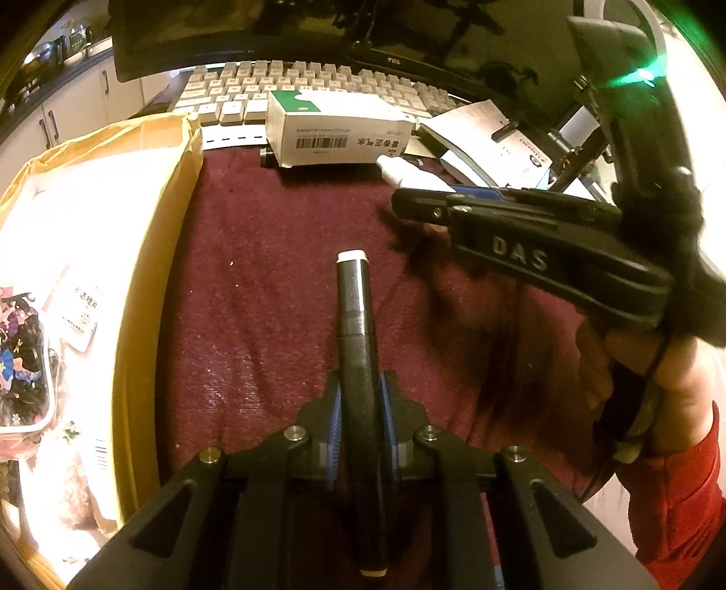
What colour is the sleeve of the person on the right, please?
Red
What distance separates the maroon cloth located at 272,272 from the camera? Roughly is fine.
Roughly 15 cm from the viewpoint.
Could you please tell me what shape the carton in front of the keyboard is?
A rectangular box
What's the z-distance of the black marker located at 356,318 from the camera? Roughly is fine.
Approximately 11 cm.
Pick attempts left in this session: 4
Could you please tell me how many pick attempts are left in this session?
There are 4 pick attempts left in this session.
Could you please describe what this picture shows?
A gripper reaches over a desk covered with a dark red cloth towards a black marker, with a keyboard, a white and green box and a yellow padded envelope around it and a second gripper held by a hand on the right.
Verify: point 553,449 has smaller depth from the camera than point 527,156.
Yes.
